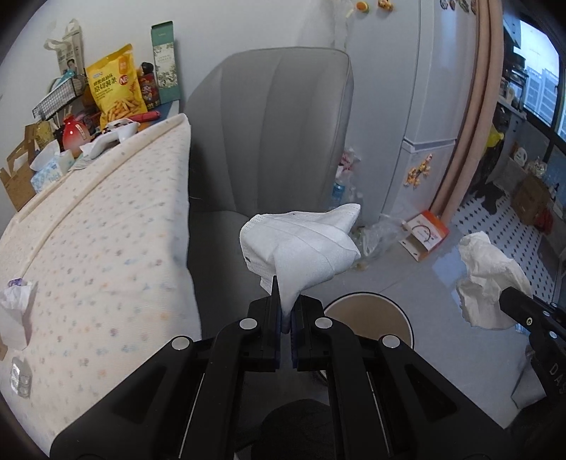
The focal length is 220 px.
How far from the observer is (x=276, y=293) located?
0.098m

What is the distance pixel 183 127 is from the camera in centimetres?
40.3

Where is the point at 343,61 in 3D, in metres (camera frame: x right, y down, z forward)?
(0.105, -0.286, 0.287)

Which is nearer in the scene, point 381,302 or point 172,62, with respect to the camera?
point 381,302

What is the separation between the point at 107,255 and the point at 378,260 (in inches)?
42.68

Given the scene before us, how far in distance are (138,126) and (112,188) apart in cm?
25.2

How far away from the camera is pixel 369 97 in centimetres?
75.3

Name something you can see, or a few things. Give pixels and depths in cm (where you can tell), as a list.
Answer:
- round bin (368,318): 53.6 cm
- foil blister pack (19,375)
- wad (301,248): 11.1 cm
- padded grey chair (269,142): 46.0 cm
- dotted cream desk cloth (106,248): 18.3 cm
- crumpled tissue (16,311)

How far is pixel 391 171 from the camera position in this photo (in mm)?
827

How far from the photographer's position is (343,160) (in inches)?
41.42

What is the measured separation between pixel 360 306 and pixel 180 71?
3.468ft

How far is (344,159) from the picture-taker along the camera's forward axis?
1051 millimetres

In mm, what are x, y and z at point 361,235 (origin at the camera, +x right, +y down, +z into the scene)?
(334, 38, 887)

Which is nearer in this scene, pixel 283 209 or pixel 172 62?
pixel 283 209

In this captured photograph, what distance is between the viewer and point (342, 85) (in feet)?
0.930

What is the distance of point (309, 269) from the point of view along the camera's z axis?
10.0 centimetres

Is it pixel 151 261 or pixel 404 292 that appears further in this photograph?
pixel 404 292

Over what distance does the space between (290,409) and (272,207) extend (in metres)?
0.445
